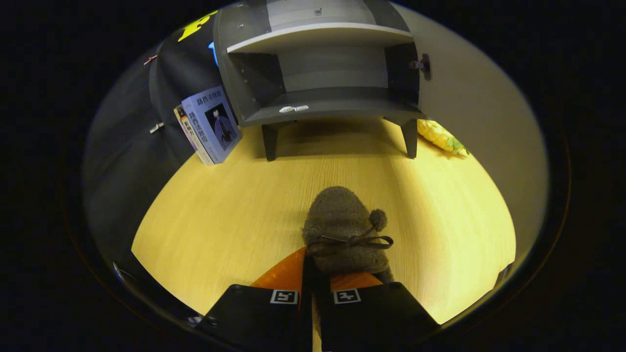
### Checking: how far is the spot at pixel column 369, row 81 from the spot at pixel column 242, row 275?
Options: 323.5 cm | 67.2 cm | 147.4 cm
67.2 cm

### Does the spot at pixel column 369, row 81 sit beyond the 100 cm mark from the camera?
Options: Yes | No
No

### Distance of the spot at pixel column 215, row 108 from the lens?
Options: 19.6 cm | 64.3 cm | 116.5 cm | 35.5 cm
35.5 cm

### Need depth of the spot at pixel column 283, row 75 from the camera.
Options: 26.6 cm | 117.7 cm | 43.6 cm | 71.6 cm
43.6 cm

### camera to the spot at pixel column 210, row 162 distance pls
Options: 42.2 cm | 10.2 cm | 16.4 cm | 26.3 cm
42.2 cm

